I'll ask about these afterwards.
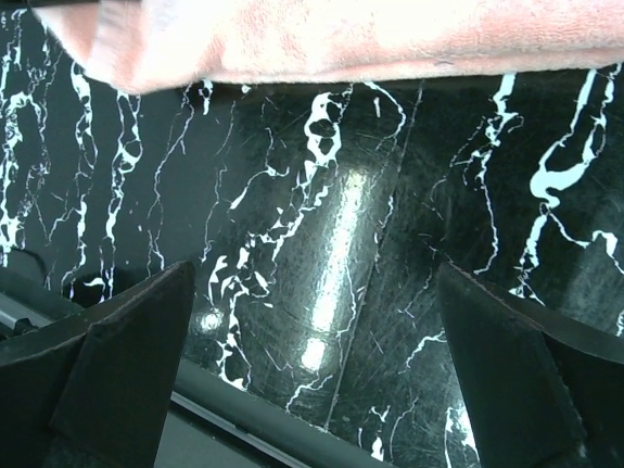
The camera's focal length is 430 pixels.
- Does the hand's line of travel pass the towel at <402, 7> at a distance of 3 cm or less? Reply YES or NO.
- NO
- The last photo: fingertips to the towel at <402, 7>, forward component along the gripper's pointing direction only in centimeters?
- 13.0 cm
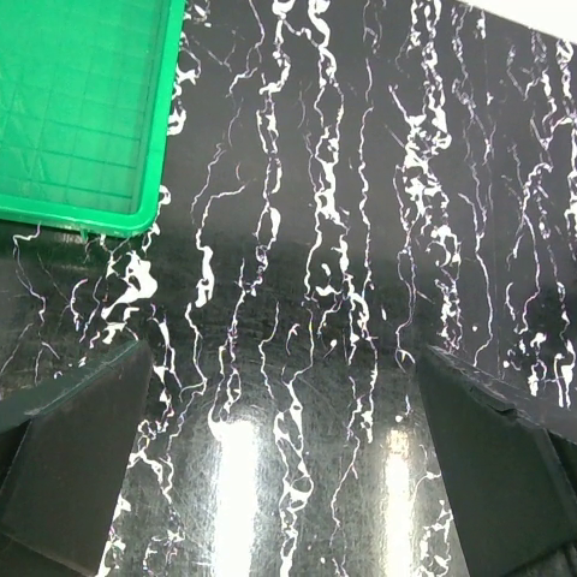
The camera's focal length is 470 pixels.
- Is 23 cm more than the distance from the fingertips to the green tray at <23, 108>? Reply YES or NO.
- NO
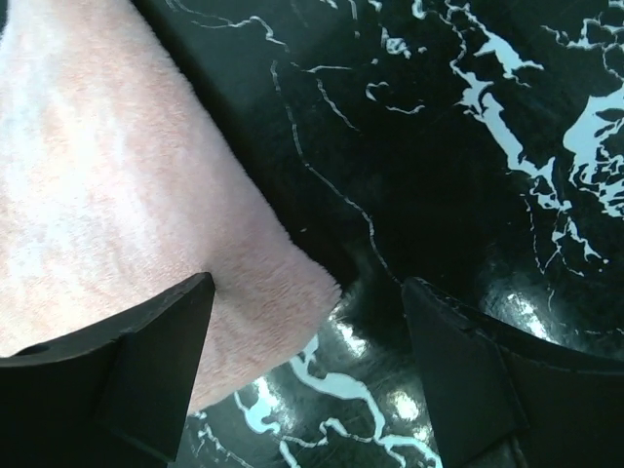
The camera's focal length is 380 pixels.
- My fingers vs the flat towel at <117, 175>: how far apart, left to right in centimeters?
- 8.0 cm to the left
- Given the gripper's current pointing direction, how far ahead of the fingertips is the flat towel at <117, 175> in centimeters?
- 3.9 cm
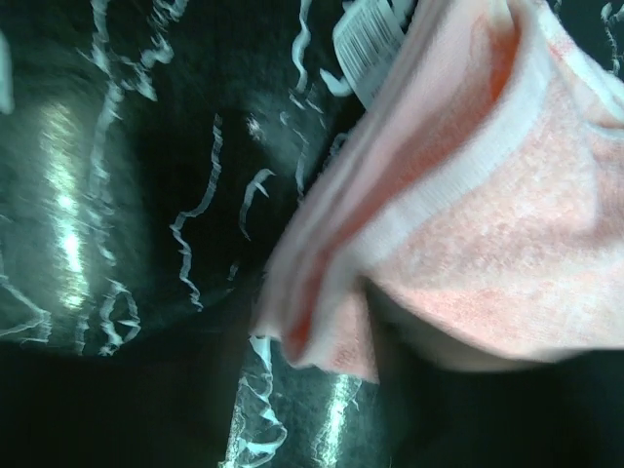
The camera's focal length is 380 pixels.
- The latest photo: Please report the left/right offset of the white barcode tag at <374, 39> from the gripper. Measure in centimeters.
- 2.3 cm to the right
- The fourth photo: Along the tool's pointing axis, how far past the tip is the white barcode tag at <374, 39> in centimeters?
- 5.9 cm
